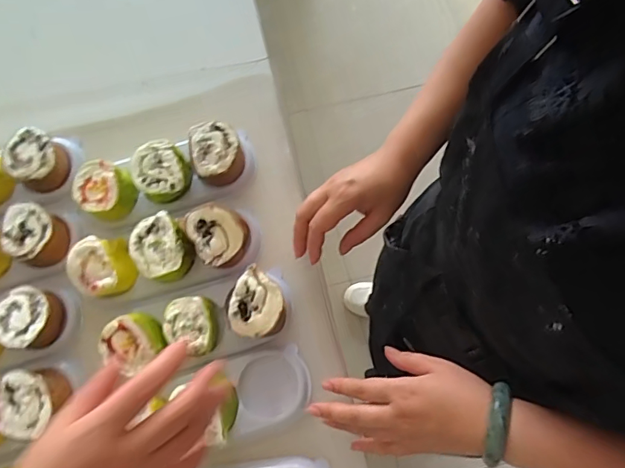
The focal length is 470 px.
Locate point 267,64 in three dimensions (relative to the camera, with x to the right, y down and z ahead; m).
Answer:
(-0.058, -0.217, 0.597)

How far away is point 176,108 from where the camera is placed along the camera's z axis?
590 millimetres

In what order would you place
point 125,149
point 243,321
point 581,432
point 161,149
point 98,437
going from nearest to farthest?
1. point 98,437
2. point 581,432
3. point 243,321
4. point 161,149
5. point 125,149

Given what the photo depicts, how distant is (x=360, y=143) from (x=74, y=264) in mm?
1296

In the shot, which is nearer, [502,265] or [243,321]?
[502,265]

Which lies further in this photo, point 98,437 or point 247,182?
point 247,182

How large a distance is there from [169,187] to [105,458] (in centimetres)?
29.6

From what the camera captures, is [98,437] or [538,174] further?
[98,437]

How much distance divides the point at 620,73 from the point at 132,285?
0.477 metres

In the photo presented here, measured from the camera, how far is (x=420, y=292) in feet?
1.606

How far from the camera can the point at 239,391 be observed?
48.9 centimetres

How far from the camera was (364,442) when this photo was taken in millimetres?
460

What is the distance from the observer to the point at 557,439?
37.0 cm

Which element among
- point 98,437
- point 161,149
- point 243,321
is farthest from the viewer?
point 161,149

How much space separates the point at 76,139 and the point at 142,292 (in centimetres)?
20.8

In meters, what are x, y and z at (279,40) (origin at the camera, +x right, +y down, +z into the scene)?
(-0.118, -0.696, 1.675)

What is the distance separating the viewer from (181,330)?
47.3cm

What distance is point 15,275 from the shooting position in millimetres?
530

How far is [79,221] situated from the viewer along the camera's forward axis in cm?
54.4

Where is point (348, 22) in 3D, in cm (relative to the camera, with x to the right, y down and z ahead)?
(14.1, -82.0, 179.9)

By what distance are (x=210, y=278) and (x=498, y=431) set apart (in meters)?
0.325

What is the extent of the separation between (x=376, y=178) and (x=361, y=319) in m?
1.045

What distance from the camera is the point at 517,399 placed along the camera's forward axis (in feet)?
1.307
